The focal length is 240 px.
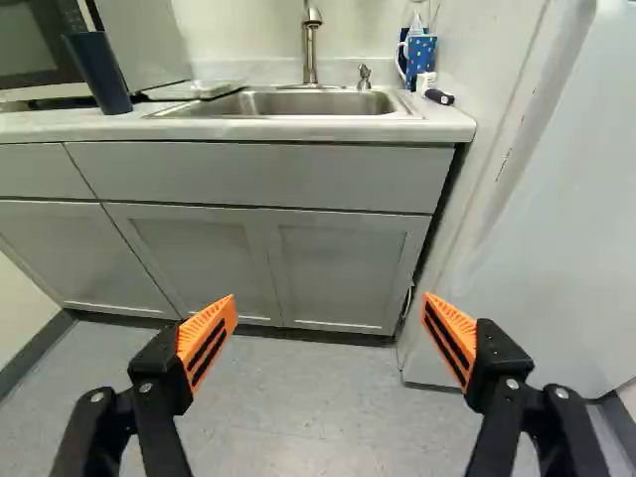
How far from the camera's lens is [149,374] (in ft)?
0.33

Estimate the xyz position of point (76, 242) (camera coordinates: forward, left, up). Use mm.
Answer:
(774, 842, 17)

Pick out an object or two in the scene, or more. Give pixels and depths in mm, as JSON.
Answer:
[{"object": "sink", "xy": [297, 102], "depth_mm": 838}, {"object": "tall dark blue cup", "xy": [100, 73], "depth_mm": 511}, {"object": "blue dotted cup", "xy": [421, 61], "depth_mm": 716}]

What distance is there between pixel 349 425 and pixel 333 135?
2.734ft

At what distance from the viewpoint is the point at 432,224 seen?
2.066 feet

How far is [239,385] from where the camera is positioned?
837 millimetres

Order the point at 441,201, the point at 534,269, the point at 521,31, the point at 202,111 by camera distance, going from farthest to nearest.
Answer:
the point at 202,111 → the point at 441,201 → the point at 534,269 → the point at 521,31

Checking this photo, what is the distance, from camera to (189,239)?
0.72 metres

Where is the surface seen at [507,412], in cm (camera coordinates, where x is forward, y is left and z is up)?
(9.1, -7.2, -6.5)

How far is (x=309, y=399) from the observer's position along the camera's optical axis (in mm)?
795

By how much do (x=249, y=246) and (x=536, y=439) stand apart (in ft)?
2.24

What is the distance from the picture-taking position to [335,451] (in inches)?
27.10

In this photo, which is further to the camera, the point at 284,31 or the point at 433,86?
the point at 284,31

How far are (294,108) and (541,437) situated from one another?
3.199 feet

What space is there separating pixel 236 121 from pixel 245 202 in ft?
0.61

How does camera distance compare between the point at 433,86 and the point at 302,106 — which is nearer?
the point at 433,86

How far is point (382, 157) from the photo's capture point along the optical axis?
1.626 feet

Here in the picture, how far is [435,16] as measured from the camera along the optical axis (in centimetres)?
73.8
